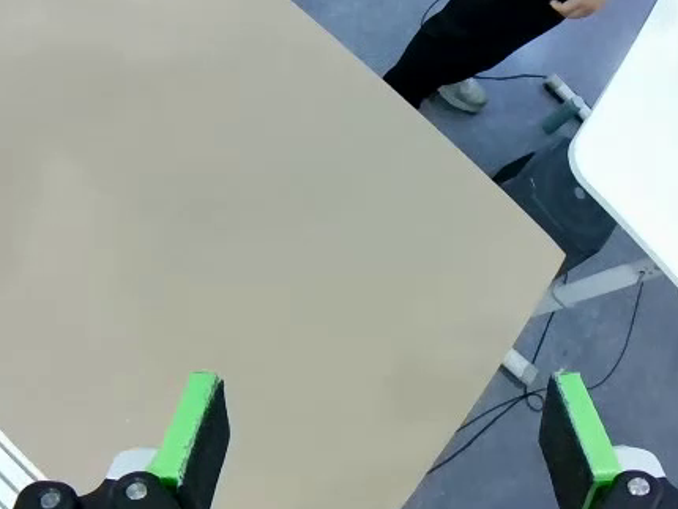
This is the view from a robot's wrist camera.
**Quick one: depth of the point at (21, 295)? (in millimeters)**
517mm

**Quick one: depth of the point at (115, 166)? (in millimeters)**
579mm

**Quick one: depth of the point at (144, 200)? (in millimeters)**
579mm

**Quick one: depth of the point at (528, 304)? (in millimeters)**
675mm

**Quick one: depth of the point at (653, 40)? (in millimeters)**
919mm

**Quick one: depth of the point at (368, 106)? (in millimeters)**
685mm

